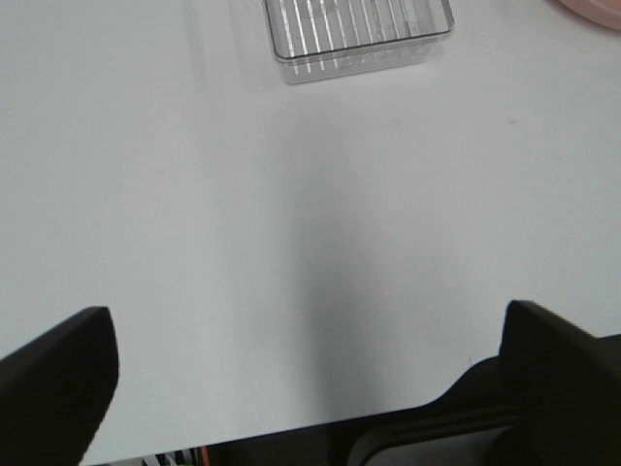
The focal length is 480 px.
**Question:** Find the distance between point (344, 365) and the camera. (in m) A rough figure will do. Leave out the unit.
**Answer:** 0.35

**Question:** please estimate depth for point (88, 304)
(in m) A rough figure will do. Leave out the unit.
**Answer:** 0.35

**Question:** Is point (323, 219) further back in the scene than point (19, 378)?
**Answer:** Yes.

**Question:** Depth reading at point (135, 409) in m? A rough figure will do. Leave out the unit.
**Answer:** 0.34

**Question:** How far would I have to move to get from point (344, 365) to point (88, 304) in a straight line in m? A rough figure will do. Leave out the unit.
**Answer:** 0.19

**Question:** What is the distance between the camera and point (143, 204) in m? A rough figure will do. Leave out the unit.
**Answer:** 0.37

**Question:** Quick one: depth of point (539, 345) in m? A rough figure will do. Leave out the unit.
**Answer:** 0.10

